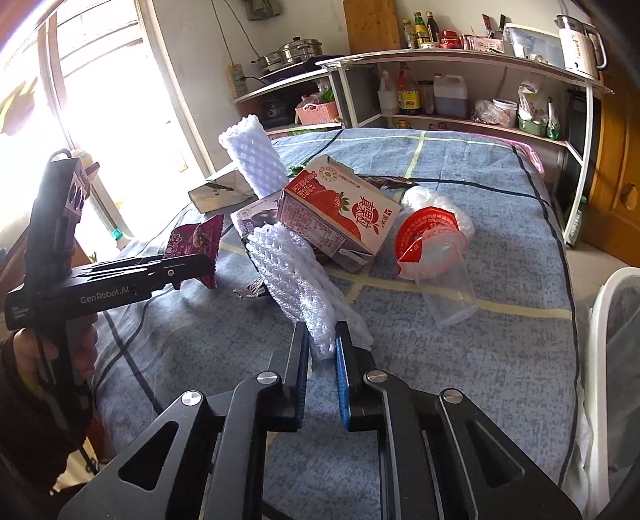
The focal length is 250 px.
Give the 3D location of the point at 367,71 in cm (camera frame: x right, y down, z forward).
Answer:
(25.4, -102.2, 94.7)

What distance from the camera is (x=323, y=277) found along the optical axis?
5.56 inches

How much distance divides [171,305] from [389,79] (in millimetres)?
1292

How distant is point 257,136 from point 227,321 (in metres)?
0.144

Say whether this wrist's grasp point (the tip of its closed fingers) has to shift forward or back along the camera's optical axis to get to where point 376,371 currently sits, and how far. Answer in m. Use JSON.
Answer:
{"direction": "back", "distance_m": 0.050}

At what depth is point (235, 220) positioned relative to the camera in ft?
0.661

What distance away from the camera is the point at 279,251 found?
0.148 meters

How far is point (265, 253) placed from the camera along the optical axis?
14.8cm

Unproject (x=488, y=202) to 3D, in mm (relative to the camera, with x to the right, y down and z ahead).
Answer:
(162, -64, 188)

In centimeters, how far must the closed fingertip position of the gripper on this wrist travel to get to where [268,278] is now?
4.5

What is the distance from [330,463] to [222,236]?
24.0cm

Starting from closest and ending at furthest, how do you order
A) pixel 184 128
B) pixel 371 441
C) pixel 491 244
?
pixel 371 441
pixel 491 244
pixel 184 128

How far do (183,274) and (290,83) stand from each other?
114.7cm

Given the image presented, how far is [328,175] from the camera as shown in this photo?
0.161 metres

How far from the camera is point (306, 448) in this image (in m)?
0.094

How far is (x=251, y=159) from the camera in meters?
0.187

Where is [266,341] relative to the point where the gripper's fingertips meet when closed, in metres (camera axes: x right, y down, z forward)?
(-0.034, 0.008, 0.018)

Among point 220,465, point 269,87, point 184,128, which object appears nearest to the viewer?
point 220,465

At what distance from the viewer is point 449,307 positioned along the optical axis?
131mm

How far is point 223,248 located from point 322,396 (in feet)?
0.607

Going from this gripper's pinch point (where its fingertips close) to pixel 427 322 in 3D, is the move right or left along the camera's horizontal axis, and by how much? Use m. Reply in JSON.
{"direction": "right", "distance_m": 0.061}

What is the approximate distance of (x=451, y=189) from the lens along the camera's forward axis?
8.53 inches

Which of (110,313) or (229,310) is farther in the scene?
(110,313)

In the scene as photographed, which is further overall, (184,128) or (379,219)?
(184,128)

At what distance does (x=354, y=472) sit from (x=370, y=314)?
0.091 meters

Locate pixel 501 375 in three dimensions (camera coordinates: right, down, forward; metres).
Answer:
(0.093, 0.054, 0.091)

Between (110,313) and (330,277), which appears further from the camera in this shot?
(110,313)
